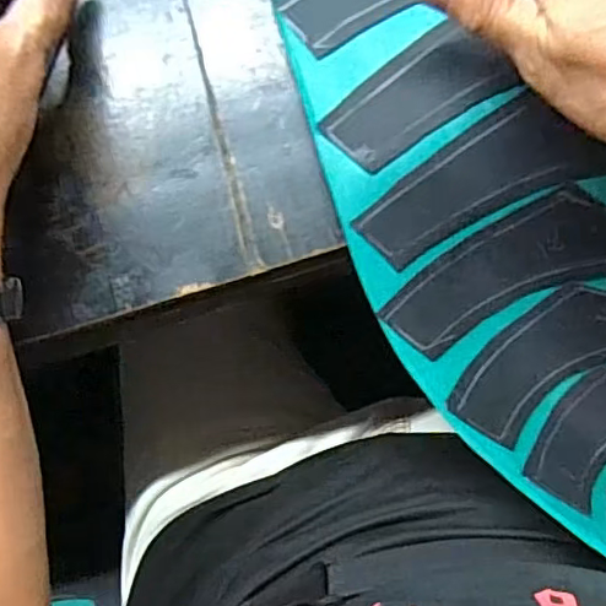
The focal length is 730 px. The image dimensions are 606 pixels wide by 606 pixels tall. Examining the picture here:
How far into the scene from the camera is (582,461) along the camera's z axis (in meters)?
0.333

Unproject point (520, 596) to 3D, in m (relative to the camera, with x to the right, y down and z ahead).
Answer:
(0.081, 0.111, 0.264)

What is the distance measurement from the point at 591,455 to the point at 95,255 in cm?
25.0

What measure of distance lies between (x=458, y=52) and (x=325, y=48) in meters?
0.056

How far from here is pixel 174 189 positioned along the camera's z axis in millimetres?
343

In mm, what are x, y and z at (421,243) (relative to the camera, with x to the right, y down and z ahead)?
(51, -24, 326)

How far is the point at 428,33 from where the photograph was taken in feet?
1.079

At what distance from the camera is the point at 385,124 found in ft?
1.068

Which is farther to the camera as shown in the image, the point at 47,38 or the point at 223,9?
the point at 223,9

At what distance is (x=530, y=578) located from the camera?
0.898 feet

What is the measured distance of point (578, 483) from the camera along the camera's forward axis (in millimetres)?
319

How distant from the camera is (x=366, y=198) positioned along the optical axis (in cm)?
32.2

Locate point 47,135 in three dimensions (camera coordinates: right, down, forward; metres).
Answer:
(-0.119, -0.075, 0.342)

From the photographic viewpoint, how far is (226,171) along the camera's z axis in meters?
0.342

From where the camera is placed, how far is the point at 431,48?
12.88 inches

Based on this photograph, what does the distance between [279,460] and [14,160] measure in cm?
25.1

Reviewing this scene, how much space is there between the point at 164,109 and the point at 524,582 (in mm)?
256

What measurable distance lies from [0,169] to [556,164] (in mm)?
229

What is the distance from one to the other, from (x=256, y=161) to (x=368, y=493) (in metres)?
0.173
